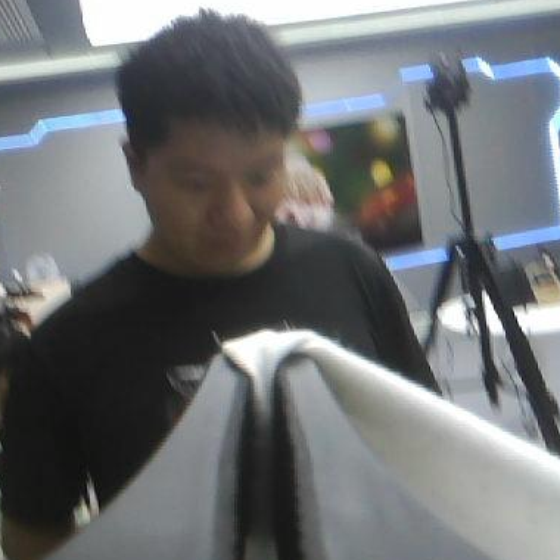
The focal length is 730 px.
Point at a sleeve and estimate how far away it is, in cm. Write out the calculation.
Pixel: (42, 475)
Edges: (42, 352), (42, 525)
Size in the image = 525 - 352 = 173 px
Physical size ≈ 13.9 cm
Depth = focal length · physical size / size in the image = 730 · 13.9 / 173 = 58.7 cm
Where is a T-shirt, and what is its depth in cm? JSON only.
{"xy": [111, 367], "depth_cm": 56.2}
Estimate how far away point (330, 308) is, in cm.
61.8
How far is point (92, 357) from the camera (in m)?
0.566
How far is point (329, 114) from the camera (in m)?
4.262
